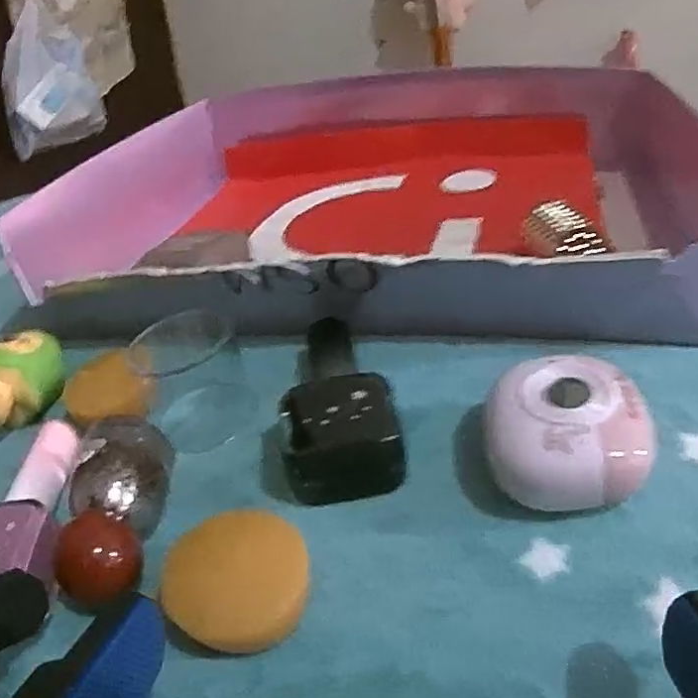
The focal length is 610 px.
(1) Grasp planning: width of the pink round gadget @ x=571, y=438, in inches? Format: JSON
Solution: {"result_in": 1.8}
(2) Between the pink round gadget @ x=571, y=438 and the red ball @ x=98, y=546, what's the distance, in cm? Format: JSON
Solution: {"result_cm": 12.5}
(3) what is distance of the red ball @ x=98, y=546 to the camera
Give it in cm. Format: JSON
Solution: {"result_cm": 14.1}
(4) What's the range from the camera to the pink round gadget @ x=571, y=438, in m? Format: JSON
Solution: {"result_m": 0.148}
